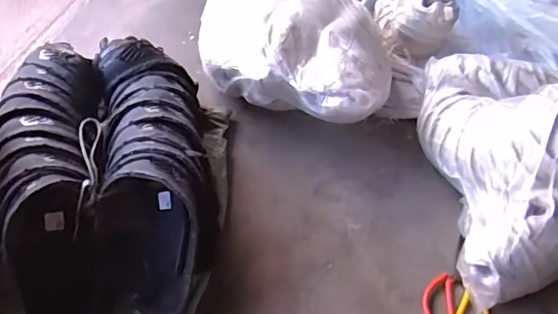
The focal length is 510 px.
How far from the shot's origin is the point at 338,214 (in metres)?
0.964

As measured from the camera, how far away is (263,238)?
937 millimetres

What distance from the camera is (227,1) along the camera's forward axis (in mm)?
1129

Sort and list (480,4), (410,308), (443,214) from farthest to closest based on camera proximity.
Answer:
(480,4) → (443,214) → (410,308)

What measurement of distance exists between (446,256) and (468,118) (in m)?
0.252

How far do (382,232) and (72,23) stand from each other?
3.077 ft

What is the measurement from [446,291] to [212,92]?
0.624 metres

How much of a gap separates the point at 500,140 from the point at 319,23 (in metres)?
0.410

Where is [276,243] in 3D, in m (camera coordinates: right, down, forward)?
(-0.004, 0.156, 0.933)

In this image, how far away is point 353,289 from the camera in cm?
87.7

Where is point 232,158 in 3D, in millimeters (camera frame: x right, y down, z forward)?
(-94, 1, 1026)

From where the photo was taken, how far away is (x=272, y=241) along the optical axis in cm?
93.5

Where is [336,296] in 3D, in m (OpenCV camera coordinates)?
(0.098, 0.235, 0.870)

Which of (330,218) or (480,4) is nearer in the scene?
(330,218)

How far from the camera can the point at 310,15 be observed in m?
1.022

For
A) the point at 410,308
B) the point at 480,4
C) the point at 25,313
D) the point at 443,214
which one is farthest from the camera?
the point at 480,4

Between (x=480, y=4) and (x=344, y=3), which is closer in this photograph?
(x=344, y=3)

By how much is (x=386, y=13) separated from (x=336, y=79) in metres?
0.443

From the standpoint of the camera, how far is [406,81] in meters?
1.194

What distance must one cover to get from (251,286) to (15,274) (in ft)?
1.203

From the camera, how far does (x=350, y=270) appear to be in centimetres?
89.8

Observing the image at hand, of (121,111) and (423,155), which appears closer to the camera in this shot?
(121,111)

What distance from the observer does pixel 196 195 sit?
79.3 cm
